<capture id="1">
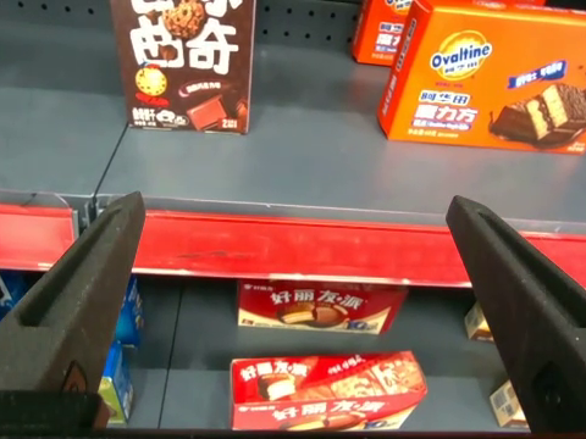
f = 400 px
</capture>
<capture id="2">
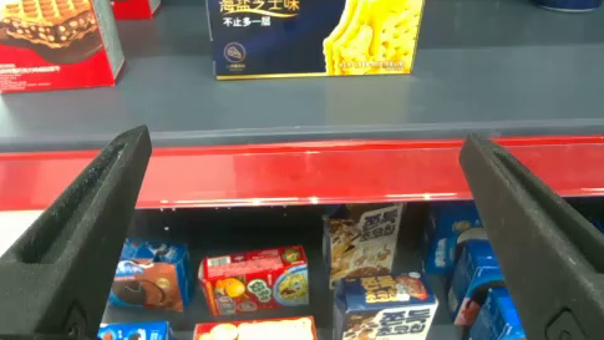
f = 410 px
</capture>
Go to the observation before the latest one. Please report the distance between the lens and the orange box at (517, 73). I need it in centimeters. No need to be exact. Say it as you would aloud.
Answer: Thirty centimetres.
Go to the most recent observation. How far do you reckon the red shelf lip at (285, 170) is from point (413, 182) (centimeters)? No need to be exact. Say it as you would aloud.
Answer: Eight centimetres.
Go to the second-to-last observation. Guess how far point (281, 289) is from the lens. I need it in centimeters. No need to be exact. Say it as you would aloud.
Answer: Sixty centimetres.
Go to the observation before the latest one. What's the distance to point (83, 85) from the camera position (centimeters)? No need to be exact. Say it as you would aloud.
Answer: Thirty-four centimetres.
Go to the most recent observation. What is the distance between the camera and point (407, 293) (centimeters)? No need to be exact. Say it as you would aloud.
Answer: Forty-seven centimetres.
